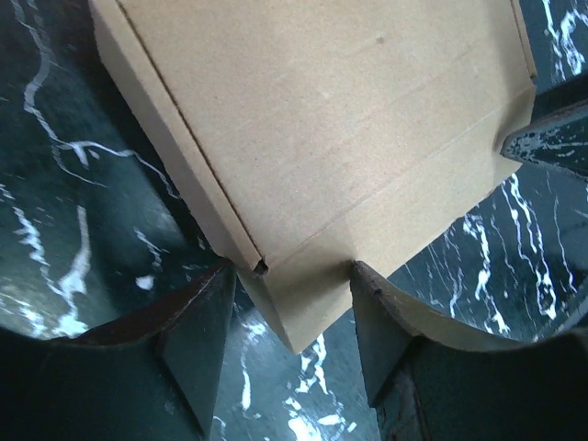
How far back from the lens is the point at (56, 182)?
It's about 5.3in away.

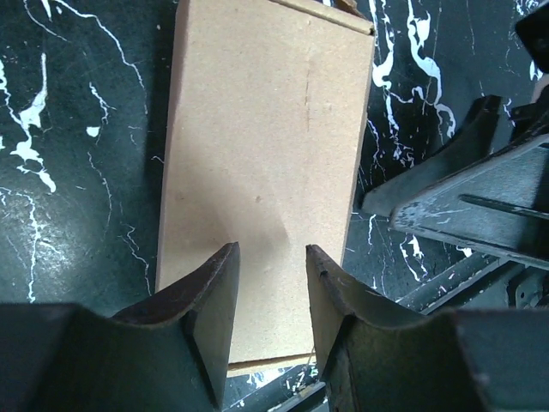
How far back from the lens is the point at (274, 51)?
It's about 5.7in away.

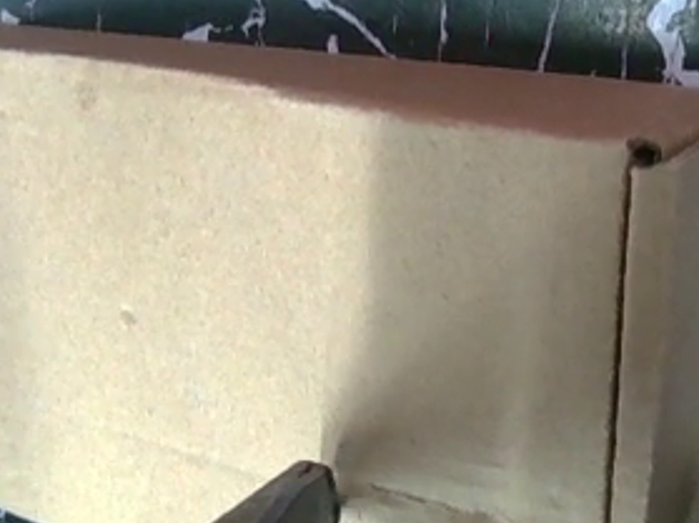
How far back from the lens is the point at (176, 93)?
It's about 5.9in away.

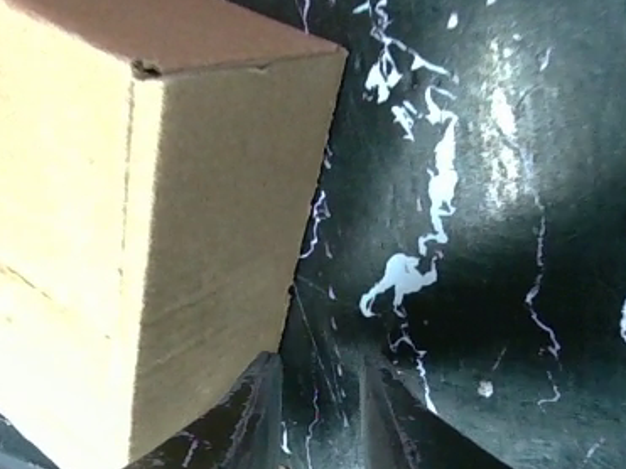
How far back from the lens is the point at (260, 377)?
It's about 5.0in away.

